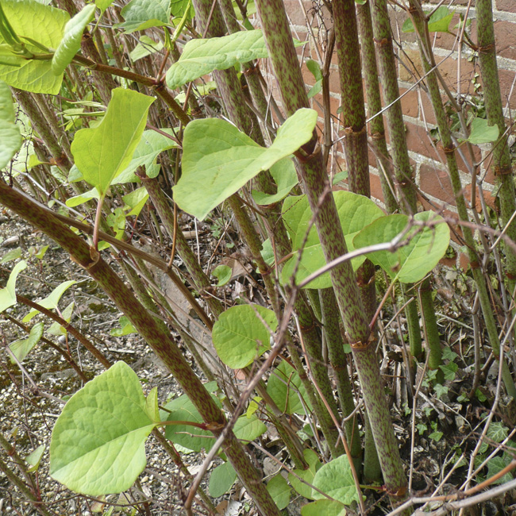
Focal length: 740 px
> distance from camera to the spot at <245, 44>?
67 cm or so.
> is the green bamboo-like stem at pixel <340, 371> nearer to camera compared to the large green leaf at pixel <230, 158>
no
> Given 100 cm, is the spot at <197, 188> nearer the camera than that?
yes
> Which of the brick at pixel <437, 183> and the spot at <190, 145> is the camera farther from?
That's the brick at pixel <437, 183>.
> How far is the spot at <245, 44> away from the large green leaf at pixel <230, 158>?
My estimate is 13 cm.
